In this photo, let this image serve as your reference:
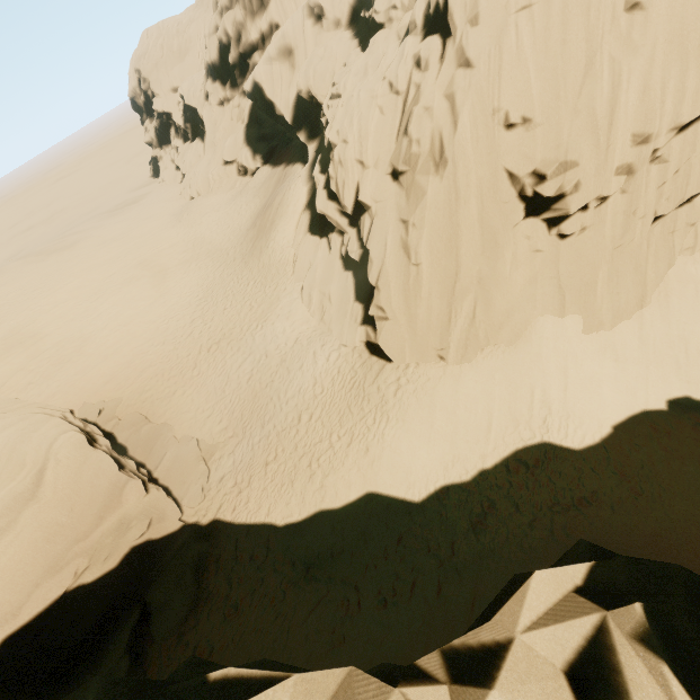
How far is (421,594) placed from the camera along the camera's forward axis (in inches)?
374

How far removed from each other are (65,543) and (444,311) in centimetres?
1411

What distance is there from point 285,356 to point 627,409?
42.1 feet

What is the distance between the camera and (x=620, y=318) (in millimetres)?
12184

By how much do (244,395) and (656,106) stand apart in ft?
56.9

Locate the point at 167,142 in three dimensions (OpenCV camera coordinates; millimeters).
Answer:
(-27583, -31355, 54685)

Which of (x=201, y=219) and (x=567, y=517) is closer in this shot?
(x=567, y=517)

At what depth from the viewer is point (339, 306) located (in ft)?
54.1

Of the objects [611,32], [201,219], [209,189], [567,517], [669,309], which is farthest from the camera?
[209,189]

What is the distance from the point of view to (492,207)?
41.7 ft

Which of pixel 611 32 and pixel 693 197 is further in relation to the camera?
pixel 693 197

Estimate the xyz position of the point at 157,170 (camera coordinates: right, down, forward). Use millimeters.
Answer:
(-34188, -31809, 64201)

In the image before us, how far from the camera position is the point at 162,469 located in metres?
14.8

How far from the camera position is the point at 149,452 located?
1537 centimetres

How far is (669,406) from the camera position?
11.4m

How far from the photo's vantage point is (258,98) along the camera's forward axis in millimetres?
30073

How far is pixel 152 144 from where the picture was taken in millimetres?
58135

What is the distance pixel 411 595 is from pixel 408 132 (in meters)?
15.2

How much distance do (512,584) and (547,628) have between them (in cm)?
67

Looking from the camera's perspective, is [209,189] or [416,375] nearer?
[416,375]

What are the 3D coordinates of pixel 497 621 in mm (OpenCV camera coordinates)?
(1169, 2149, 2845)

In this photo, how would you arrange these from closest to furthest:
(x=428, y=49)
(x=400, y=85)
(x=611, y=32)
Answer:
(x=611, y=32) → (x=428, y=49) → (x=400, y=85)

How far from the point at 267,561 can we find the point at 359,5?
93.5ft
